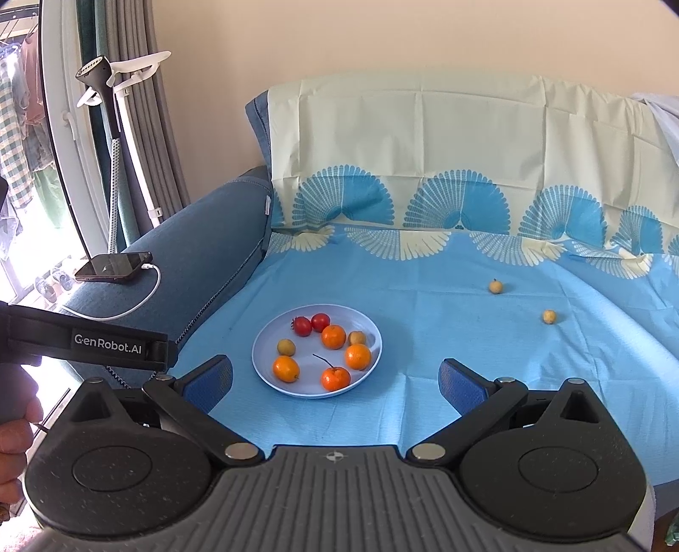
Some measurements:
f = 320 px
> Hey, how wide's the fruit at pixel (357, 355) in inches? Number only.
1.5
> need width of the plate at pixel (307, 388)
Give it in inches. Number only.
7.7
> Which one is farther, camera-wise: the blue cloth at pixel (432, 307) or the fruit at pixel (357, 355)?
blue cloth
